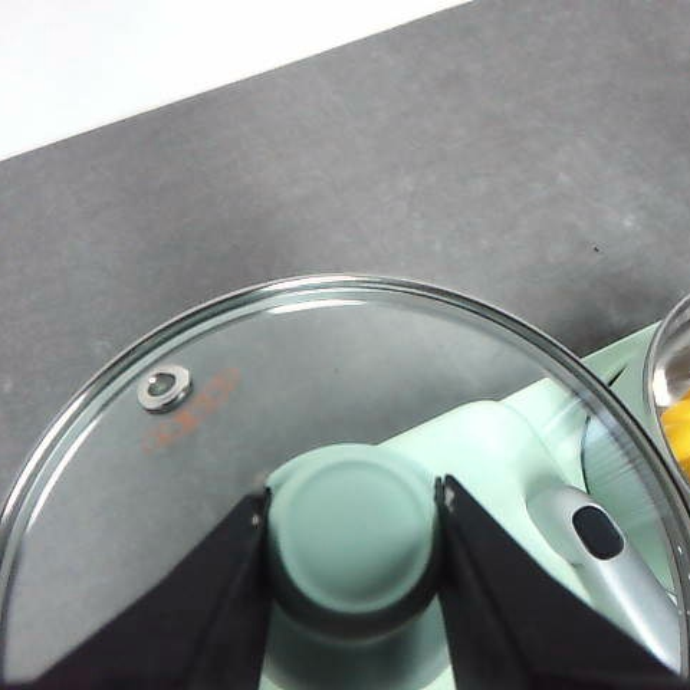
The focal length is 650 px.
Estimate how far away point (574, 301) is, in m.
0.482
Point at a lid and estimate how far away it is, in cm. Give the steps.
Pixel: (316, 416)
Opposite edges: (17, 481), (670, 481)
Size in pixels = 670 - 17 = 653 px
Actual size: about 15.5 cm
Depth = focal length * actual size / size in pixels = 650 * 15.5 / 653 = 15.4 cm
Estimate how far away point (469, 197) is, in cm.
52.5
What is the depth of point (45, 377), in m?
0.447
